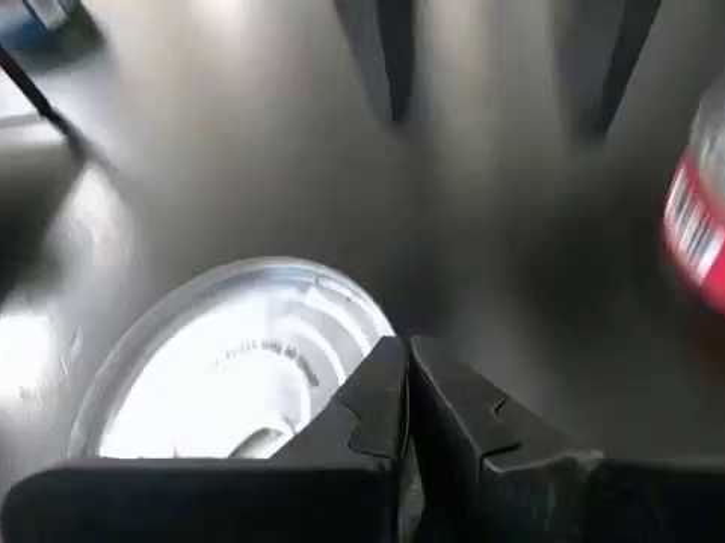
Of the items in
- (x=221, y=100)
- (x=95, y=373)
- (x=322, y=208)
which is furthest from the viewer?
(x=221, y=100)

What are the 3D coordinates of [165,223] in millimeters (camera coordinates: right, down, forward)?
(-85, -21, 212)

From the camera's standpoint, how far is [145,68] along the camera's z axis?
30.4 centimetres

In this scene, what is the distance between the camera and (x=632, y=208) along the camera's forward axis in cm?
16.5

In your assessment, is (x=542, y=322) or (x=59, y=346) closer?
(x=542, y=322)

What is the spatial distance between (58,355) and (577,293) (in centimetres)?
18.4

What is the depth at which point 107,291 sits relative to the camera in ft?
0.640

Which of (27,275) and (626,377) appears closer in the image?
(626,377)

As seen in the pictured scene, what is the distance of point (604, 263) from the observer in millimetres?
155

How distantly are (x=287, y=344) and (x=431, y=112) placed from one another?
0.416 ft

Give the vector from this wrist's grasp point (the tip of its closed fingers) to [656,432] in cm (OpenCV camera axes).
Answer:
(6.5, 2.1, 1.4)

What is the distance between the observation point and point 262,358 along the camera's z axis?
150 mm

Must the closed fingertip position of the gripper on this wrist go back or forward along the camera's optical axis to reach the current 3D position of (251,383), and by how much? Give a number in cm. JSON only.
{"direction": "forward", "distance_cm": 3.6}

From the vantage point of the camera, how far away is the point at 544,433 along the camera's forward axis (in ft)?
0.208

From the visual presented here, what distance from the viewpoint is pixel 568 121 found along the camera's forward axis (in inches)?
7.73

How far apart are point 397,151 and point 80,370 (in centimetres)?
14.8

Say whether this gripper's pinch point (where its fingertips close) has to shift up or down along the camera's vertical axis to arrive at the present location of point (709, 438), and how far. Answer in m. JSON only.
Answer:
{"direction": "down", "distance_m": 0.022}

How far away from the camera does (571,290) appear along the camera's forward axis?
0.152 metres

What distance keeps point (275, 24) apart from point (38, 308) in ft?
0.693

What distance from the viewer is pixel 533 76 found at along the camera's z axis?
0.218m

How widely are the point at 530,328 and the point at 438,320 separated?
28 millimetres

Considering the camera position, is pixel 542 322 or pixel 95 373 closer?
pixel 542 322

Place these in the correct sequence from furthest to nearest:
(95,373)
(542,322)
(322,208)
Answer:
(322,208) → (95,373) → (542,322)

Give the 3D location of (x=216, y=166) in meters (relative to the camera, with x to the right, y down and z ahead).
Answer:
(-0.068, -0.049, 0.228)

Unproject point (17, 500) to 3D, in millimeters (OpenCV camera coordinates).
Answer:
(-24, 16, 34)

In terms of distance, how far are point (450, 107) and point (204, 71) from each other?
15.4cm

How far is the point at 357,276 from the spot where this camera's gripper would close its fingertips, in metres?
0.067
